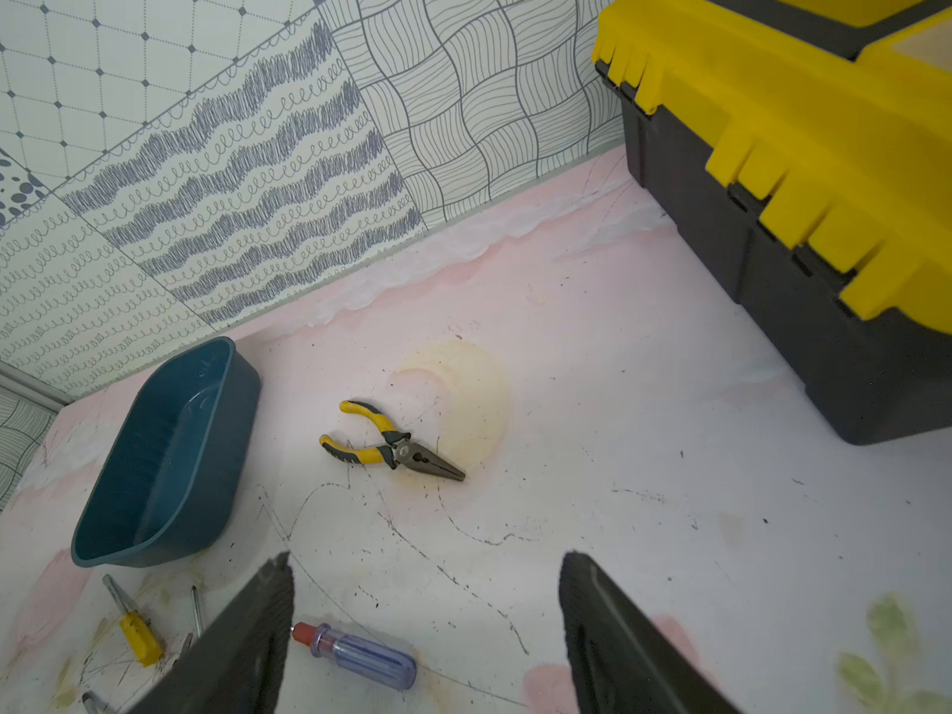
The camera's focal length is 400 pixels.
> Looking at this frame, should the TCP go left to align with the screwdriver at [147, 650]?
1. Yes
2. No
1
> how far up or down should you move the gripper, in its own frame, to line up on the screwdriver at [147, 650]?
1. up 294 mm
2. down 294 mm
2
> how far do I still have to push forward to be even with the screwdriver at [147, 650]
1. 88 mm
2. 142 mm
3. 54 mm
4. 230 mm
2
